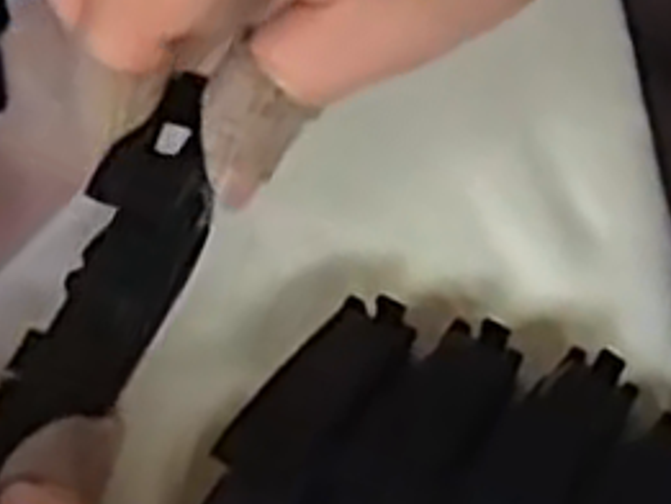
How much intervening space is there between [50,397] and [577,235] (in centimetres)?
10.8

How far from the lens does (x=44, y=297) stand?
355 millimetres

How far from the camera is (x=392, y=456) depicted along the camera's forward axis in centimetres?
31.7

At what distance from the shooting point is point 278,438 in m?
0.319

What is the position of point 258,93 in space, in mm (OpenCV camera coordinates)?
(-15, -31, 334)

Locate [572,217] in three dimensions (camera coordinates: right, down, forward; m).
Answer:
(0.049, -0.007, 0.349)

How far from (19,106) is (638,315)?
140mm

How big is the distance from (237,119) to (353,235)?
0.036 m

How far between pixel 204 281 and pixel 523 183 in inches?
2.68

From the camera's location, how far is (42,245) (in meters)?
0.360

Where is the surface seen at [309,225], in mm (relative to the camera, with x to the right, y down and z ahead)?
(-5, -6, 354)

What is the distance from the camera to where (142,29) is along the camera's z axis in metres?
0.321

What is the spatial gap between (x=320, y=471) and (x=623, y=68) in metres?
0.114

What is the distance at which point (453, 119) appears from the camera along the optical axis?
356 millimetres

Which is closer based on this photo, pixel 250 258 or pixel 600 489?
pixel 600 489

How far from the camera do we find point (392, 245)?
0.352 meters

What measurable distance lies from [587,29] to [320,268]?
7.8cm

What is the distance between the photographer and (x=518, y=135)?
0.356 m

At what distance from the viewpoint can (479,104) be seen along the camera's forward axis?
14.06 inches
